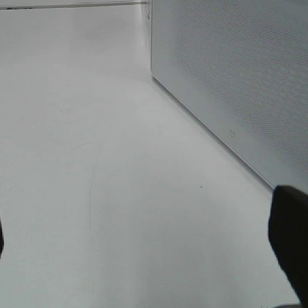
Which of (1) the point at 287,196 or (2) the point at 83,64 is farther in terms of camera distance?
(2) the point at 83,64

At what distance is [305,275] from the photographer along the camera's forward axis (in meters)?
0.106

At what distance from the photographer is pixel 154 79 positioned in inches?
21.64

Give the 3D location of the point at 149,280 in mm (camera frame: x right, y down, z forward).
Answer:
(-5, 129, 358)

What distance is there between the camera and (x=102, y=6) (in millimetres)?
684

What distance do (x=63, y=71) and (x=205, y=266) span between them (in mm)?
377

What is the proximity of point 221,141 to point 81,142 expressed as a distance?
0.624 ft

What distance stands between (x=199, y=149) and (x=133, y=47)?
0.249 metres

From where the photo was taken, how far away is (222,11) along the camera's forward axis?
13.87 inches

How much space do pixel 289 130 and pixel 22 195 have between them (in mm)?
310

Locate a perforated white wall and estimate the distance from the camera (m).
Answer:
(265, 75), 0.346 m

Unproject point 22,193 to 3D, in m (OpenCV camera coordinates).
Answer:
(-0.161, 0.048, 0.418)

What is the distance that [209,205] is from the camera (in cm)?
41.3

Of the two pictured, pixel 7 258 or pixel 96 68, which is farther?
pixel 96 68

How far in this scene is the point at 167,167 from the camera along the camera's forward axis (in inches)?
17.54

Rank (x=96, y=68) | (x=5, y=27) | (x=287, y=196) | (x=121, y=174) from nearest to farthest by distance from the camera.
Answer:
(x=287, y=196) → (x=121, y=174) → (x=96, y=68) → (x=5, y=27)

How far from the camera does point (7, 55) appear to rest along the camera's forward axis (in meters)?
0.584

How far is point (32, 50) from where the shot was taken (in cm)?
59.4
